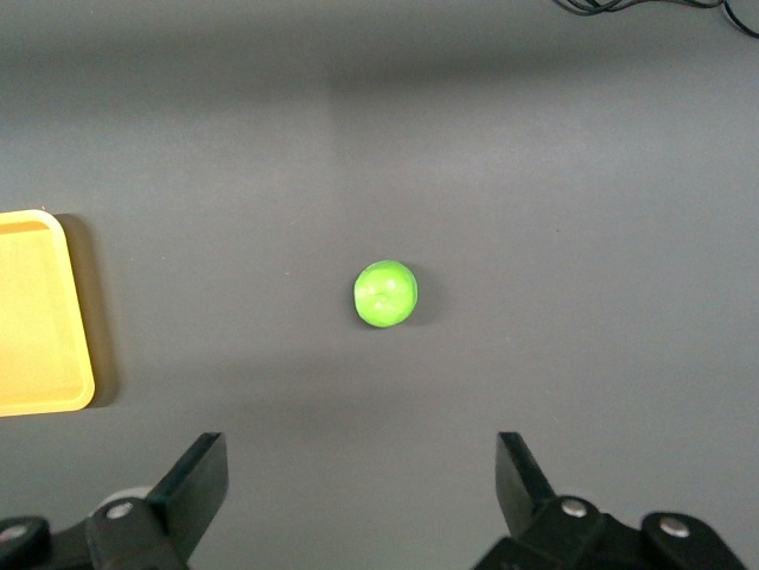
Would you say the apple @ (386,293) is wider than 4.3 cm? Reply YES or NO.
YES.
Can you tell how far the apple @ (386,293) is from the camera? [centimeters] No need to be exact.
51
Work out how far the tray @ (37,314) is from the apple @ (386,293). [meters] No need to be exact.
0.48
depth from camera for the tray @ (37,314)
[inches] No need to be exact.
24
